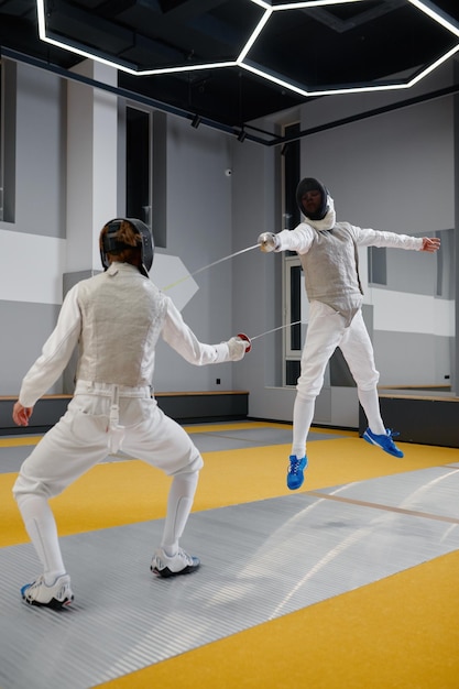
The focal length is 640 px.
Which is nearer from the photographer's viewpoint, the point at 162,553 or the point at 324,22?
the point at 162,553

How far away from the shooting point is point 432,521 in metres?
2.96

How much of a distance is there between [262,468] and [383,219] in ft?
11.7

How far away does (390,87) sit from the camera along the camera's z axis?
221 inches

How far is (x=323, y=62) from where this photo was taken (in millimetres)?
6879

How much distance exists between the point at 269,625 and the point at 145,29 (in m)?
6.02

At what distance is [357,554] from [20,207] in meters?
5.36

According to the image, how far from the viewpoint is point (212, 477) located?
4027 millimetres

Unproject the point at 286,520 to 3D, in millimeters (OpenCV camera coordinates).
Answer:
(265, 812, 2951)

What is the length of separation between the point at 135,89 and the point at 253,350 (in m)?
3.34

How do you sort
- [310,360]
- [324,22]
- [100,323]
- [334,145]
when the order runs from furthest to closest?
[334,145] > [324,22] > [310,360] > [100,323]

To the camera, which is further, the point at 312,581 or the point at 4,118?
the point at 4,118

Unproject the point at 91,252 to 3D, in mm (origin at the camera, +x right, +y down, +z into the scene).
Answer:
(-1411, -943, 6547)

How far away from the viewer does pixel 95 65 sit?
6.60m

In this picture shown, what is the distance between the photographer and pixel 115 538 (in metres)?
2.62

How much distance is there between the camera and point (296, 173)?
811cm

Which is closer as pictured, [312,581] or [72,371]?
[312,581]

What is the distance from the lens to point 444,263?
635 cm

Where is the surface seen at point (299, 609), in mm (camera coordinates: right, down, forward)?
(208, 782, 1887)

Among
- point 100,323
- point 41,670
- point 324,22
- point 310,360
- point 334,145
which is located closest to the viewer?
point 41,670

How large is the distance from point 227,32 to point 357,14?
1309mm

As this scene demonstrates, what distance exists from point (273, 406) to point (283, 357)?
0.69 metres

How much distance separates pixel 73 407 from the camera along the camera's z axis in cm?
189
